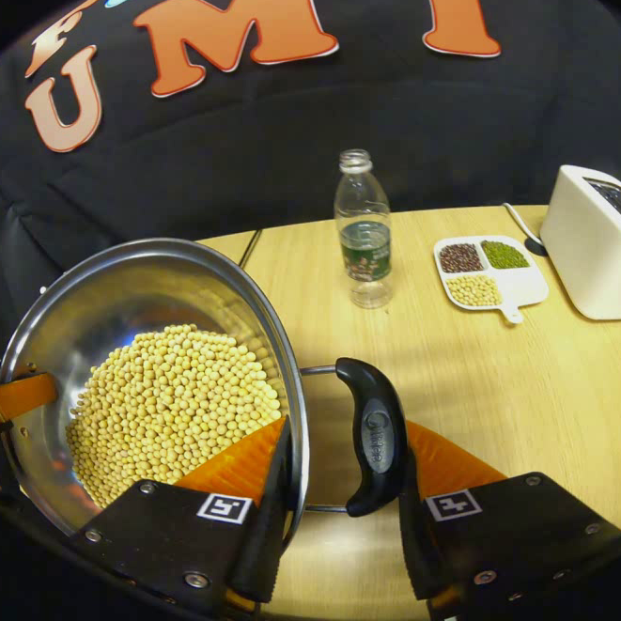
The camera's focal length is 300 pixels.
[INFO] the bottle width, estimated: 0.06 m.
[INFO] spatial distance the bottle near (x=359, y=206) to the white tray near (x=522, y=286): 0.28 m.
